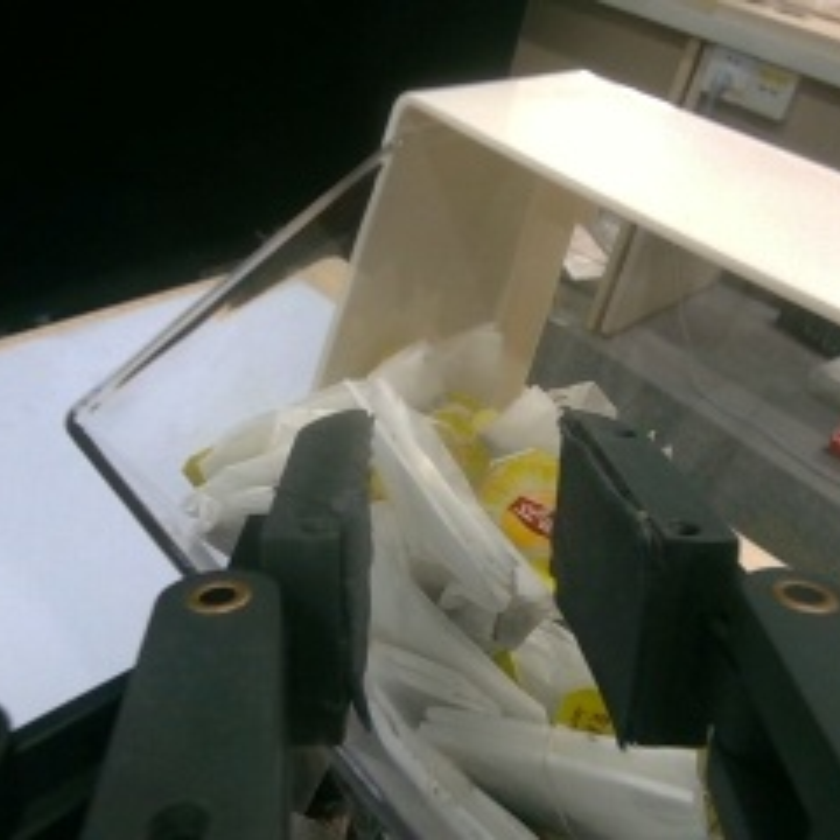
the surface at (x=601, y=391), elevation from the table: 191 millimeters
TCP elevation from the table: 228 millimeters
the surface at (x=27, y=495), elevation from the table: 0 millimeters
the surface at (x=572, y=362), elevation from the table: 191 millimeters
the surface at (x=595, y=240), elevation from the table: 222 millimeters
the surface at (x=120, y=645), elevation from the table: 0 millimeters
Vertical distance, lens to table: 302 millimeters
